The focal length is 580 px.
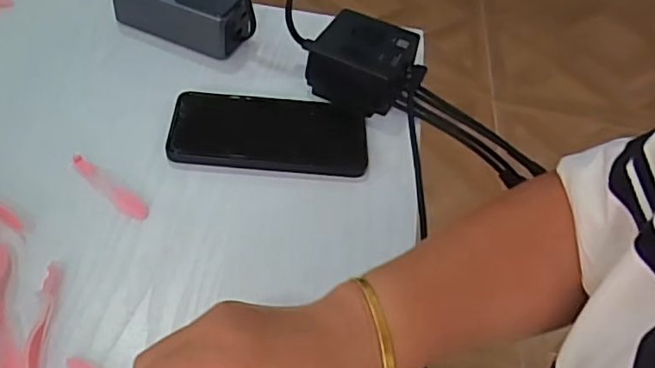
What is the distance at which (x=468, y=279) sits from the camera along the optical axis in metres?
0.338

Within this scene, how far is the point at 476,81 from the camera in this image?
6.342ft

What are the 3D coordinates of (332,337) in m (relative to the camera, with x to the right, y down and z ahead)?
(0.001, 0.074, 0.291)

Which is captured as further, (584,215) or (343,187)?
(343,187)

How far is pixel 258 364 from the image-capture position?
0.264m

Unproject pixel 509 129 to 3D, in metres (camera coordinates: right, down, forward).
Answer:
(0.567, -0.176, 1.878)

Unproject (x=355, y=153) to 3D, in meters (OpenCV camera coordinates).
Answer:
(0.022, -0.025, 0.468)

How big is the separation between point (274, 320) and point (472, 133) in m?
0.299

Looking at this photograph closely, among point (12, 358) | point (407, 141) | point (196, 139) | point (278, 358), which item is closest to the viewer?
point (278, 358)

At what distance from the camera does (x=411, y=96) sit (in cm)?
51.6

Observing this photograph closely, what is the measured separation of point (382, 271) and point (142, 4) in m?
0.347

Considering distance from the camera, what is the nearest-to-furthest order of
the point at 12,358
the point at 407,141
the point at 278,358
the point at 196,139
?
the point at 278,358, the point at 12,358, the point at 196,139, the point at 407,141

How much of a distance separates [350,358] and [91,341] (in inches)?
6.47

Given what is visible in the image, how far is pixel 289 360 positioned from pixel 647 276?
168 millimetres

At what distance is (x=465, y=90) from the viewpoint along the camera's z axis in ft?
6.134

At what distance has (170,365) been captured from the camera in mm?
255

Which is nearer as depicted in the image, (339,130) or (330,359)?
(330,359)

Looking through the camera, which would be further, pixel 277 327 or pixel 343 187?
pixel 343 187

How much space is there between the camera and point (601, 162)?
359 mm

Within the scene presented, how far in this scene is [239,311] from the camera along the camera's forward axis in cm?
28.3

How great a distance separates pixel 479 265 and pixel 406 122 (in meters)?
0.194

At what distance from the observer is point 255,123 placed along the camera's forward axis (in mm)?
472

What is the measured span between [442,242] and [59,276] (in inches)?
9.66
